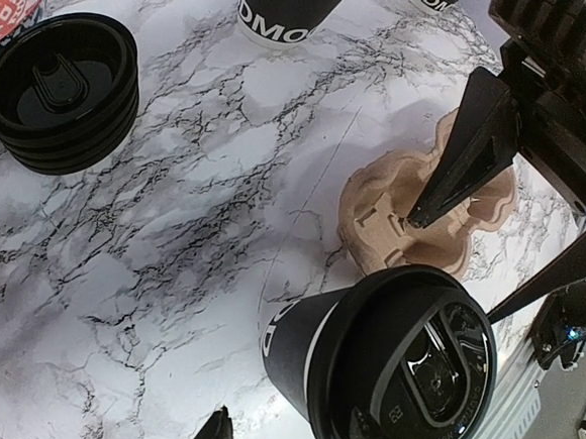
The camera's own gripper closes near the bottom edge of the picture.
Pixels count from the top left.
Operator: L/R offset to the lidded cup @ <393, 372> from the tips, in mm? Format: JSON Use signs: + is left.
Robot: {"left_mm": -32}
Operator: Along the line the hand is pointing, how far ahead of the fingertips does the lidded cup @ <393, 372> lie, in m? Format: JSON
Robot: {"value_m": 0.012}
